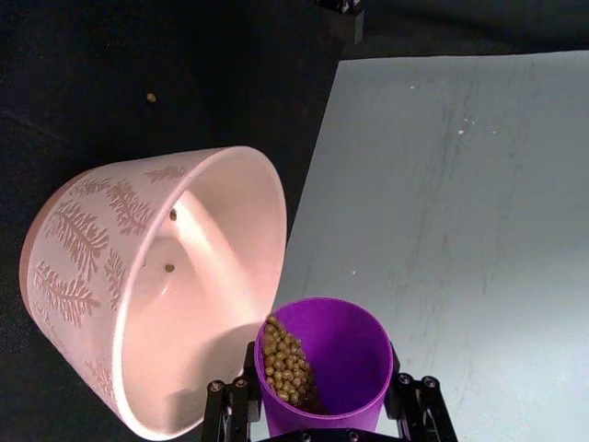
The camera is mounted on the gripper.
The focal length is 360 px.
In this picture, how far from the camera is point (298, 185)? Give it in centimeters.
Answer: About 45.0 centimeters.
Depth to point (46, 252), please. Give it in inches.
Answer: 5.6 inches or so.
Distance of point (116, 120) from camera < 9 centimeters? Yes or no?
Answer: no
